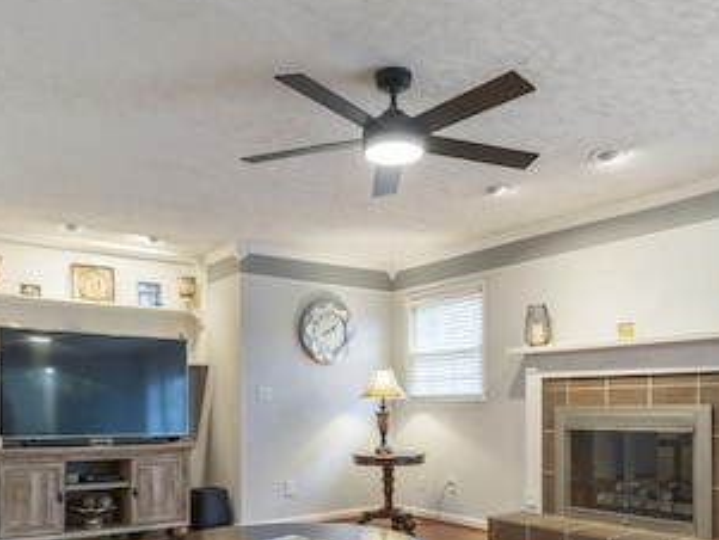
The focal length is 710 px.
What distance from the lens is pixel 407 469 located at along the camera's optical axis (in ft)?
20.2

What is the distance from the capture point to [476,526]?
213 inches

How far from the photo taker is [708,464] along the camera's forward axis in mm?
3895

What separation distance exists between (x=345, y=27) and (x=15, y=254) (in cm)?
389

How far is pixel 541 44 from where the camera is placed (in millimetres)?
2720

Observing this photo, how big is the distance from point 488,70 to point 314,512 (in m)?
4.13

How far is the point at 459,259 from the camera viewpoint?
19.5ft

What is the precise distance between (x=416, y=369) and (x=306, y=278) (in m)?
1.25

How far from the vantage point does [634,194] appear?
15.0 feet

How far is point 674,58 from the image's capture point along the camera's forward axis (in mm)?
2831

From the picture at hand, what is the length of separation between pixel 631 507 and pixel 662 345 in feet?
3.41

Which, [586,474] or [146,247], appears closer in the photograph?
[586,474]

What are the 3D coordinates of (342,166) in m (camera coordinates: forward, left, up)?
(4.01, 0.09, 0.55)

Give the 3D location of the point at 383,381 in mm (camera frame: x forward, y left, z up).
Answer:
(5659, -193, -906)

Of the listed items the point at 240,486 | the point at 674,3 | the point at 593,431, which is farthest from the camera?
the point at 240,486

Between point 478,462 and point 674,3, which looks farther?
point 478,462

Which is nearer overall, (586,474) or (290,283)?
(586,474)

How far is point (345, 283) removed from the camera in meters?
6.29

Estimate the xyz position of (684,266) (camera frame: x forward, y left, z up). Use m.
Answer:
(4.31, -1.96, 0.01)

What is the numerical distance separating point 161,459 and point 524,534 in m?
2.71

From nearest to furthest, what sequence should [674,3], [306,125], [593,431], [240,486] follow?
1. [674,3]
2. [306,125]
3. [593,431]
4. [240,486]

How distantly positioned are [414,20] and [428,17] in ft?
0.16

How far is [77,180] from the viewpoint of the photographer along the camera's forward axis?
4.22 meters
